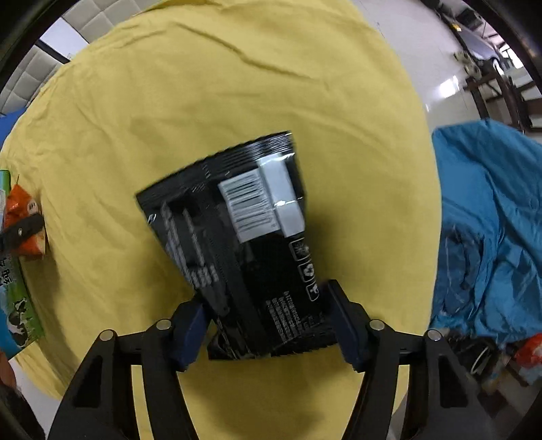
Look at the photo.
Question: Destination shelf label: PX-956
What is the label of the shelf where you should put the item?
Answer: PX-956

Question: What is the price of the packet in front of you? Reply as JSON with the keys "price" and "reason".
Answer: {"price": null, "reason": "The price can't be told from this photo."}

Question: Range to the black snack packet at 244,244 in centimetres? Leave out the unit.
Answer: 8.1

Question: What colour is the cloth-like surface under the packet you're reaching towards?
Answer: Yellow

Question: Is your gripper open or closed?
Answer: Your gripper is open.

